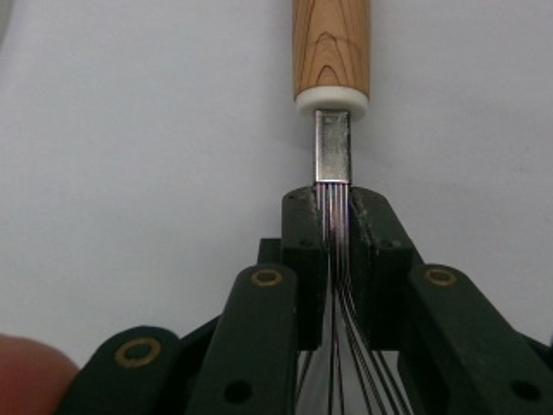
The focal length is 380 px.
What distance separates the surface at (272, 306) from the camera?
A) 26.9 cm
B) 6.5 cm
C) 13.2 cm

B

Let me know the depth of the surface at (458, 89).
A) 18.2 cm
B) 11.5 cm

B

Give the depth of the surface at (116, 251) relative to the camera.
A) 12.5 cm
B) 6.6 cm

A

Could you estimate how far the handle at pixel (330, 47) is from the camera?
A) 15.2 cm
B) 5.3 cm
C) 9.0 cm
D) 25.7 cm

C

